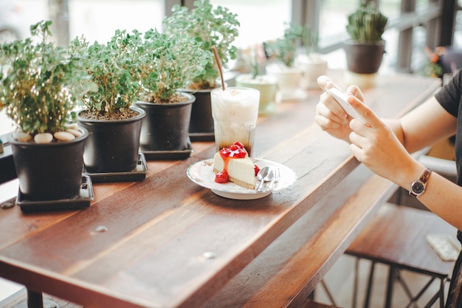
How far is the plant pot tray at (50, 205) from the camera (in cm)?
110.6
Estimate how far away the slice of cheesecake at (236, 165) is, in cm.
122.8
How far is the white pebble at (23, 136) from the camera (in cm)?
106.7
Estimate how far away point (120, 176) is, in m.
1.27
